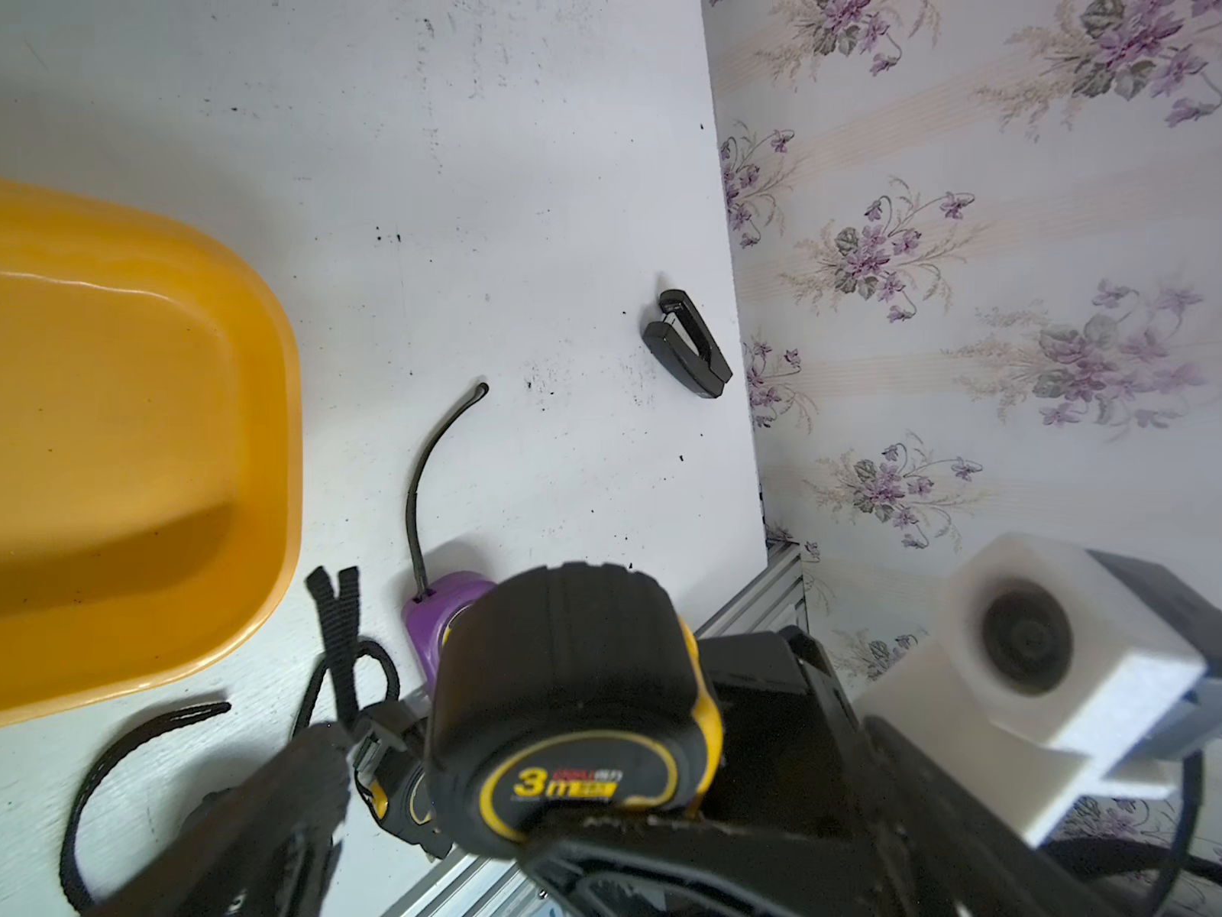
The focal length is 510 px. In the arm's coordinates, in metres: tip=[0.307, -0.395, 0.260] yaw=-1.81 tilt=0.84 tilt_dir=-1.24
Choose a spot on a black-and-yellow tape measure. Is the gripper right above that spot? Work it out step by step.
Black-and-yellow tape measure: at (574, 699)
Spot straight below the gripper: (284, 532)
Error right in the image ≈ -0.004 m
Error up in the image ≈ 0.008 m, ignoring height (the point only appears below the landing spot because of the viewpoint)
Image right, in the arm's axes = (cos(yaw), sin(yaw)) = (cos(-1.81), sin(-1.81)) = (-0.237, -0.972)
Image up, in the arm's axes = (-sin(yaw), cos(yaw)) = (0.972, -0.237)
Move = error right × image right + error up × image up = -0.004 × (-0.237, -0.972) + 0.008 × (0.972, -0.237) = (0.009, 0.002) m
New position = tip + move = (0.307, -0.395) + (0.009, 0.002) = (0.316, -0.393) m
Distance to move = √(0.009² + 0.002²) = 0.009 m
Lined up (within 0.02 m)? 0.009 < 0.02, so yes
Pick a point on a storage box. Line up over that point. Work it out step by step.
Storage box: at (73, 414)
Spot straight below the gripper: (284, 532)
Error right in the image ≈ -0.077 m
Error up in the image ≈ 0.058 m
Image right, in the arm's axes = (cos(yaw), sin(yaw)) = (cos(-1.81), sin(-1.81)) = (-0.237, -0.972)
Image up, in the arm's axes = (-sin(yaw), cos(yaw)) = (0.972, -0.237)
Move = error right × image right + error up × image up = -0.077 × (-0.237, -0.972) + 0.058 × (0.972, -0.237) = (0.075, 0.061) m
New position = tip + move = (0.307, -0.395) + (0.075, 0.061) = (0.382, -0.334) m
Distance to move = √(0.075² + 0.061²) = 0.097 m
Lined up to begin with (within 0.02 m)? 0.097 ≥ 0.02, so no
